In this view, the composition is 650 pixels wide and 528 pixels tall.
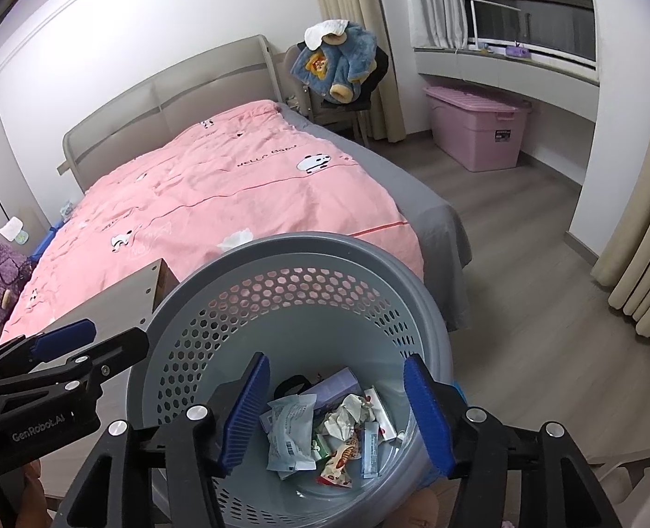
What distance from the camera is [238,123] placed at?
142.0 centimetres

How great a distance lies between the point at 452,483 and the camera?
476 mm

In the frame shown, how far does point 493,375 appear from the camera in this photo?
686 mm

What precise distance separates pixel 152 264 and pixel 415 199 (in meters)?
0.504

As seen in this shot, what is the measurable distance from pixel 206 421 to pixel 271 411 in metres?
0.333

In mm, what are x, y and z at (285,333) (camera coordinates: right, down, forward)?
(-50, 86, 343)

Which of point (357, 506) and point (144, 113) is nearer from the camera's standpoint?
point (357, 506)

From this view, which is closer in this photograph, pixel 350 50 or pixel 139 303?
pixel 139 303

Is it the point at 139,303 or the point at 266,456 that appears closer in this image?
the point at 139,303

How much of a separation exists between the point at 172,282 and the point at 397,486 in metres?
0.372

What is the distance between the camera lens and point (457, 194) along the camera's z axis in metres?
1.387

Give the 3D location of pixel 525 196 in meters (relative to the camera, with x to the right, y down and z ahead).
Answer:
(1.106, -0.400, 1.273)

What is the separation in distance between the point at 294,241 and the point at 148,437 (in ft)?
0.713

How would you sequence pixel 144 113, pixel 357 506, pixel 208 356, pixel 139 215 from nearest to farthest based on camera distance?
1. pixel 357 506
2. pixel 208 356
3. pixel 139 215
4. pixel 144 113

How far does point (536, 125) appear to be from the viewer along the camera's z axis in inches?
51.96

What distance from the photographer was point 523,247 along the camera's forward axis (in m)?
1.021

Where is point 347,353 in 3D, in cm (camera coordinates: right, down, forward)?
(2.9, 11.7, 35.8)

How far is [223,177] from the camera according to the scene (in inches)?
27.77

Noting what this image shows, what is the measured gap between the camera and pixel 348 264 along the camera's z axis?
0.821ft

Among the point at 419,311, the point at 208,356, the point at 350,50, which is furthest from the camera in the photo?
the point at 350,50

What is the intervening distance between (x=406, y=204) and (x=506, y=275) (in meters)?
0.674

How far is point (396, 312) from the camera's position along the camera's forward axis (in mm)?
223

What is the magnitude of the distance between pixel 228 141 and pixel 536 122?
1842mm
